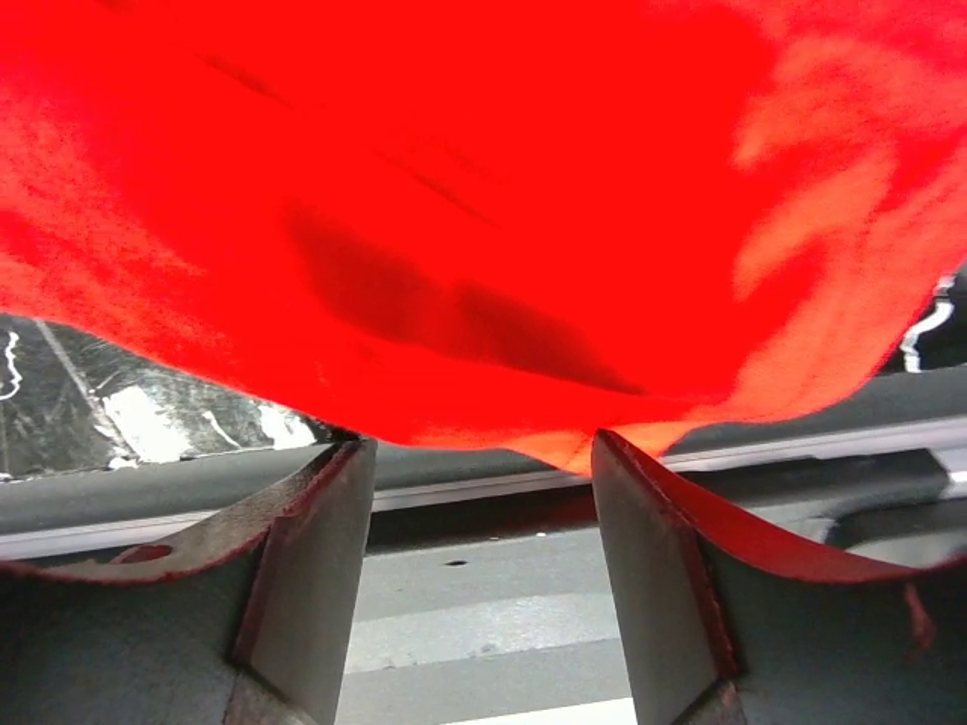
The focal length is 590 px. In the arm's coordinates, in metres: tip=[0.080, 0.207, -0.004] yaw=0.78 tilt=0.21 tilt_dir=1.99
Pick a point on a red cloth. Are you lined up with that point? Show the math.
Red cloth: pixel (532, 225)
Where the gripper would land: (482, 445)
Offset right in the picture ≈ 0.010 m
Offset up in the picture ≈ 0.062 m
Picture right, in the arm's axes = (cos(yaw), sin(yaw)) = (cos(0.78), sin(0.78)) = (0.711, 0.703)
Picture up, in the arm's axes = (-sin(yaw), cos(yaw)) = (-0.703, 0.711)
Move = offset right * picture right + offset up * picture up = 0.010 * (0.711, 0.703) + 0.062 * (-0.703, 0.711) = (-0.036, 0.051) m
Target = tip + move = (0.080, 0.207) + (-0.036, 0.051) = (0.044, 0.258) m
Distance to move = sqrt((-0.036)^2 + 0.051^2) = 0.062 m
Lined up (within 0.02 m)? 0.062 >= 0.02, so no
